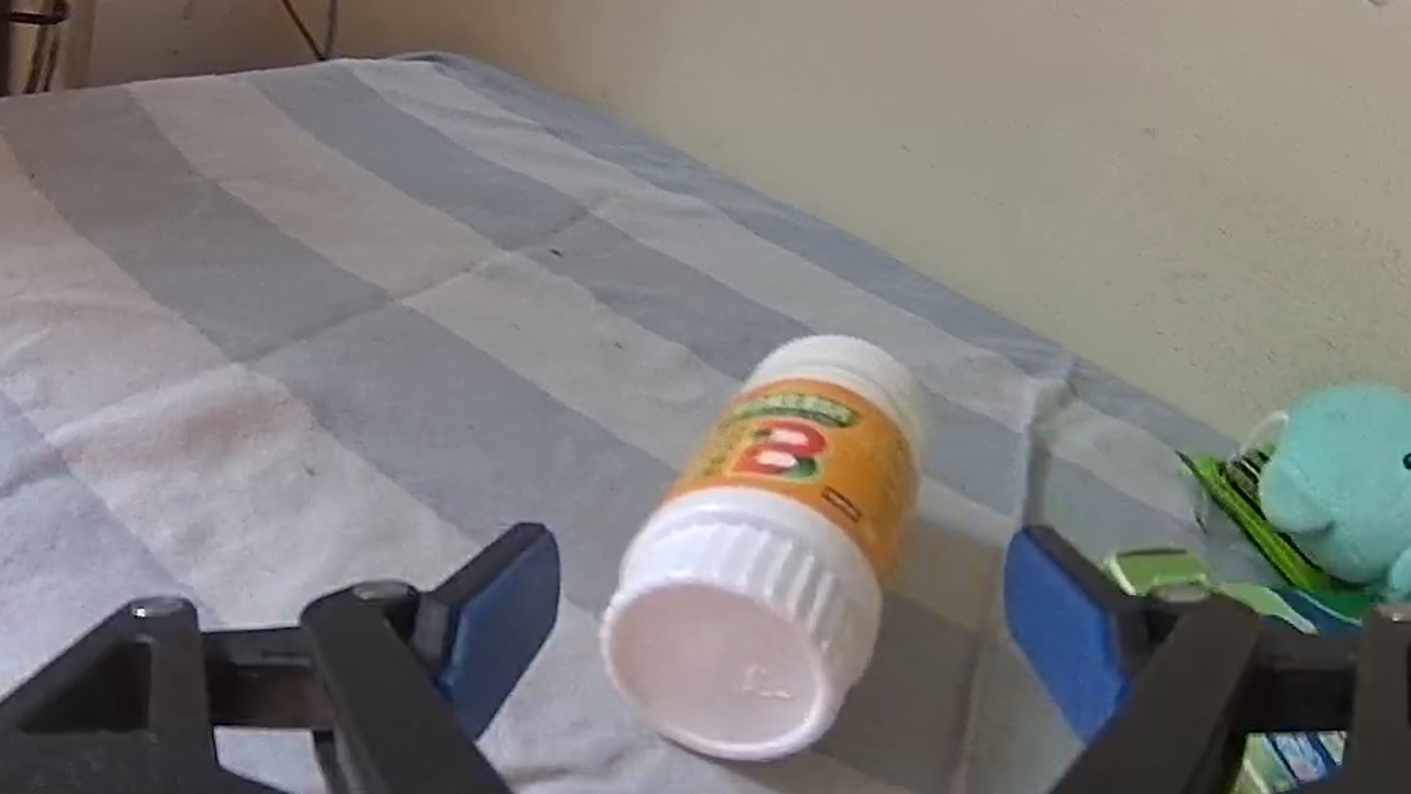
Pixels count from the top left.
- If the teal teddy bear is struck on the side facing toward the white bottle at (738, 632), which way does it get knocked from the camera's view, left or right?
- Right.
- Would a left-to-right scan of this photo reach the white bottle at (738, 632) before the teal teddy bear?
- Yes.
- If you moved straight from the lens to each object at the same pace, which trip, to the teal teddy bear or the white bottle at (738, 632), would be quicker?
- The white bottle.
